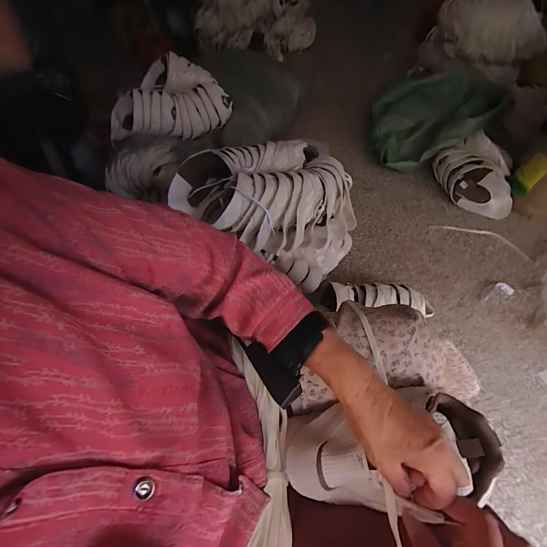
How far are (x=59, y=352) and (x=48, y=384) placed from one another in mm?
20

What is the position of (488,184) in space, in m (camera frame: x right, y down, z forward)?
(0.791, -0.329, 1.020)

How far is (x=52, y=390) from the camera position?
0.167 meters

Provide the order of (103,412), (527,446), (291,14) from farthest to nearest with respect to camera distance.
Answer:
(291,14)
(527,446)
(103,412)

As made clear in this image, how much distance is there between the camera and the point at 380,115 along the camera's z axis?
1078 mm

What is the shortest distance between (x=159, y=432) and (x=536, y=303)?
108.1cm

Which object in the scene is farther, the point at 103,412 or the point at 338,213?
the point at 338,213

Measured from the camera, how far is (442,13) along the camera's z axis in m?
1.133

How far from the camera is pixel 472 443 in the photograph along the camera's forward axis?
285 mm

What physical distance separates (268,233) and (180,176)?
295 millimetres

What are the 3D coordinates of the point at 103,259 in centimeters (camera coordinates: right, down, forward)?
(-12.8, -1.1, 20.9)

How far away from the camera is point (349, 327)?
368 millimetres

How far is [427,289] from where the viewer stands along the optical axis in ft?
2.869

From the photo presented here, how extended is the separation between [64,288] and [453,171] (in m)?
1.206

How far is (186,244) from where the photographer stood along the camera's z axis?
0.267m

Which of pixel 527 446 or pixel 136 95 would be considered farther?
pixel 136 95

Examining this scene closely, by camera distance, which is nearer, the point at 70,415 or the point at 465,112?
the point at 70,415

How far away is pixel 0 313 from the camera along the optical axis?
6.08 inches

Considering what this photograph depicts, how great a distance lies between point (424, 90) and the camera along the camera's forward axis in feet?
3.545

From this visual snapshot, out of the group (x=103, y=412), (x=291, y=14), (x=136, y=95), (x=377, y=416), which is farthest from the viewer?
(x=291, y=14)

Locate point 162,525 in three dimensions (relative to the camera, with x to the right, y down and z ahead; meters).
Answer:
(-0.070, 0.158, 0.174)

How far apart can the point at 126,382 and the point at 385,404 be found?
22.1 centimetres

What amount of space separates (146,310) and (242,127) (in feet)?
3.188
